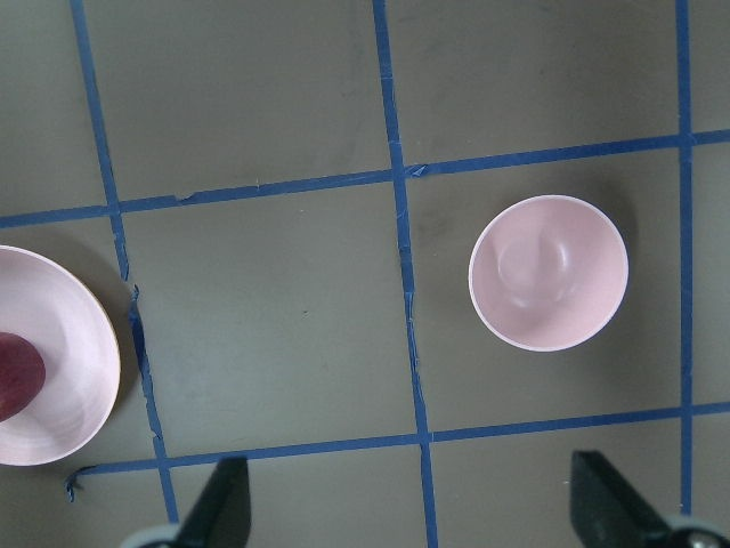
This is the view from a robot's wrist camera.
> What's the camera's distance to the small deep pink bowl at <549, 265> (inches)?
Estimated at 17.6 inches.
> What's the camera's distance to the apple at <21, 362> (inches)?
Estimated at 17.1 inches.
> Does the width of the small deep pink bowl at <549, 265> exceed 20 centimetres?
no
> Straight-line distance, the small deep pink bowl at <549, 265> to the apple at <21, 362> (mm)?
They're about 445 millimetres apart.
